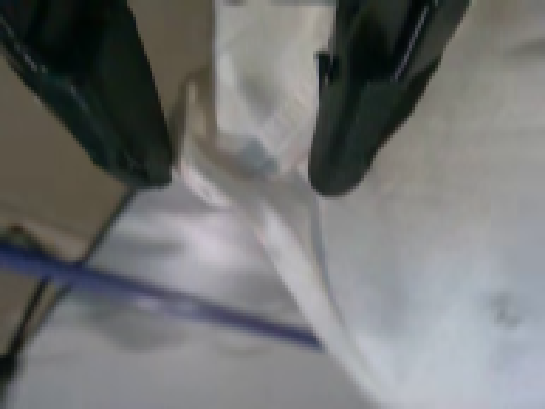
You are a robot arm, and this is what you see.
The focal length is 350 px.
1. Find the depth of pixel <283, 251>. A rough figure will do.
approx. 114 mm
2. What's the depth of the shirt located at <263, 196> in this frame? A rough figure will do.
approx. 105 mm
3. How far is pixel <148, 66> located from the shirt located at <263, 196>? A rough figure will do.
approx. 47 mm
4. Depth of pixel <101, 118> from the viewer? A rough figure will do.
approx. 67 mm
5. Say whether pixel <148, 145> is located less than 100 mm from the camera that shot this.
yes
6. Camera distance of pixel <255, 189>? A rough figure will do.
approx. 104 mm
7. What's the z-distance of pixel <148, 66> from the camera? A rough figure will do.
approx. 85 mm
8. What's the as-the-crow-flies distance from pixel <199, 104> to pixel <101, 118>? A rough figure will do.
approx. 34 mm
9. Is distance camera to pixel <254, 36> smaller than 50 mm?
no
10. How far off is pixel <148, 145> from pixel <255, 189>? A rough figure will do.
approx. 33 mm
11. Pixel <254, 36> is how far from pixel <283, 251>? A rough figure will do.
approx. 66 mm
